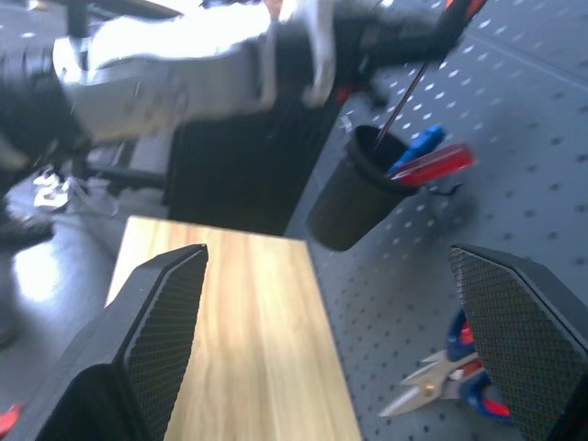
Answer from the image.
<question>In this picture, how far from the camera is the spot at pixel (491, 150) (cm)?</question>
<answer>29.6 cm</answer>
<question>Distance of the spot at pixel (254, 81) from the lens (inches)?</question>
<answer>8.8 in</answer>
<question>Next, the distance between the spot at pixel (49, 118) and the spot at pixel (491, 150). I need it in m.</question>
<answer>0.322 m</answer>
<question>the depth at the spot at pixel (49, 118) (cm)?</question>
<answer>21.7 cm</answer>
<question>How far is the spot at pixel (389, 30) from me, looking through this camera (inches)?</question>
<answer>8.9 in</answer>
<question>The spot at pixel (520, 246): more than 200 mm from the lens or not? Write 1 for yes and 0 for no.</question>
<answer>1</answer>
